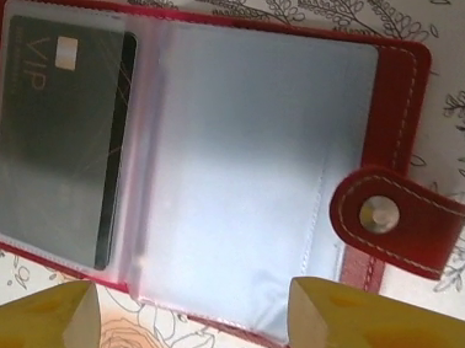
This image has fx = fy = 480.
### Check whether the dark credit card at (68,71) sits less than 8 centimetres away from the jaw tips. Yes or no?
no

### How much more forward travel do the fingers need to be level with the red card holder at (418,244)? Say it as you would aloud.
three centimetres

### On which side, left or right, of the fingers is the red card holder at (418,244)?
right

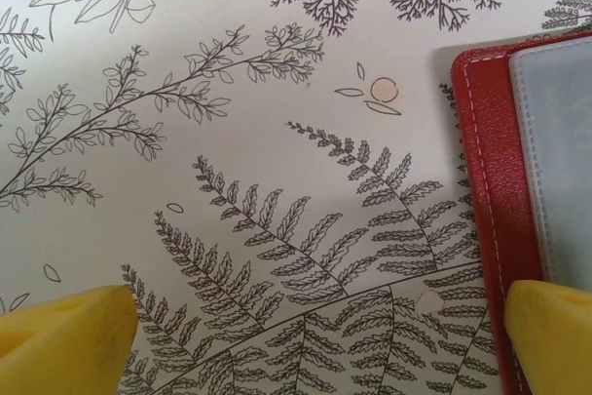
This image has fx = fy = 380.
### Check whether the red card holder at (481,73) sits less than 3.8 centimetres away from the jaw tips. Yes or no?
no

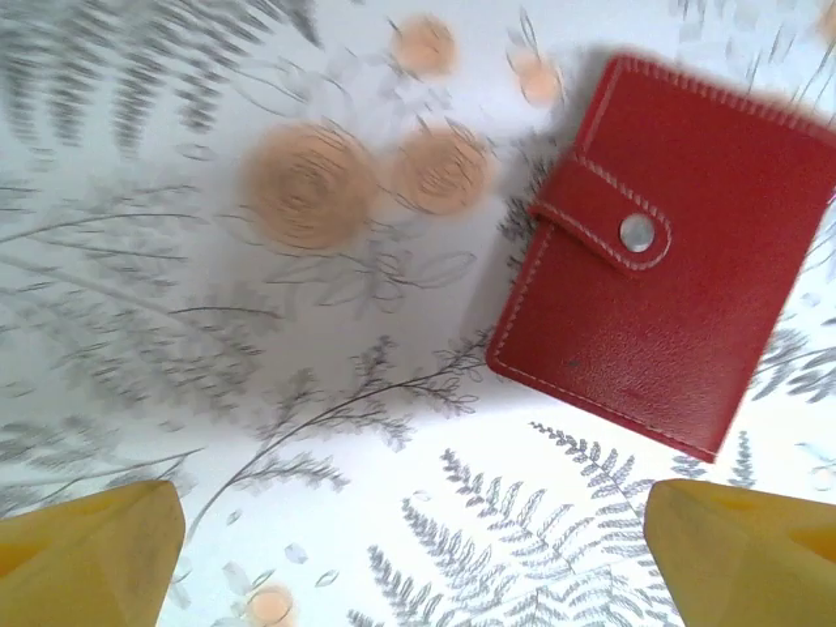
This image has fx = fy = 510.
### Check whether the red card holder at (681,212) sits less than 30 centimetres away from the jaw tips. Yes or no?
yes

